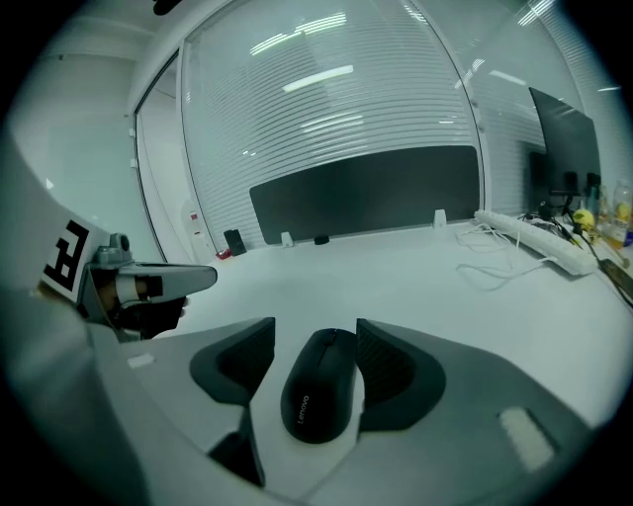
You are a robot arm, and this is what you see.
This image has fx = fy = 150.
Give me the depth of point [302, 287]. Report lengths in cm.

29.2

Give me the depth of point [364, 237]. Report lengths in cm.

46.3

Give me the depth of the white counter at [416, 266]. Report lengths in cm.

25.6

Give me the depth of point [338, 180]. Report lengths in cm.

42.8

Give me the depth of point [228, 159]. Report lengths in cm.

51.2

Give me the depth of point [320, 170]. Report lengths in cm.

43.0

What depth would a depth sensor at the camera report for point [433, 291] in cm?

18.7

